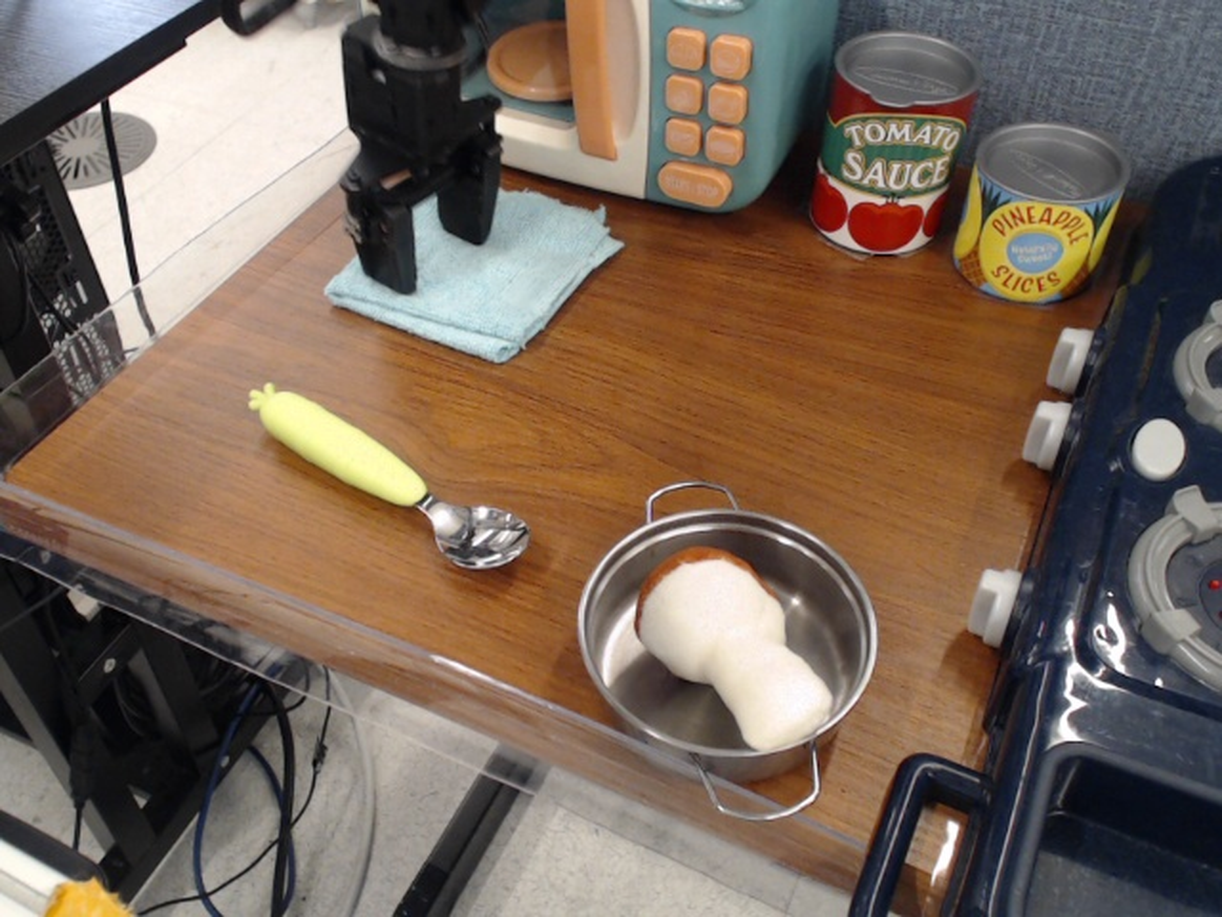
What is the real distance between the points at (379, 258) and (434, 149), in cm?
5.9
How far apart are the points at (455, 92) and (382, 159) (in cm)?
4.4
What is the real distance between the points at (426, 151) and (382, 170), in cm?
2.3
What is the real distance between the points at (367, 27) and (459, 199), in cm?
9.7
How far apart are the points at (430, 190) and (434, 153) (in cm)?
2.5
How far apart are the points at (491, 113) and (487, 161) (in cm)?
2.2
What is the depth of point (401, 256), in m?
0.526
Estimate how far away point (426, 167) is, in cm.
54.1
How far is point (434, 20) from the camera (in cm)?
47.4
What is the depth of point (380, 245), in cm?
52.1
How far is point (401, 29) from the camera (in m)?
0.480
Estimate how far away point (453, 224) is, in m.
0.588
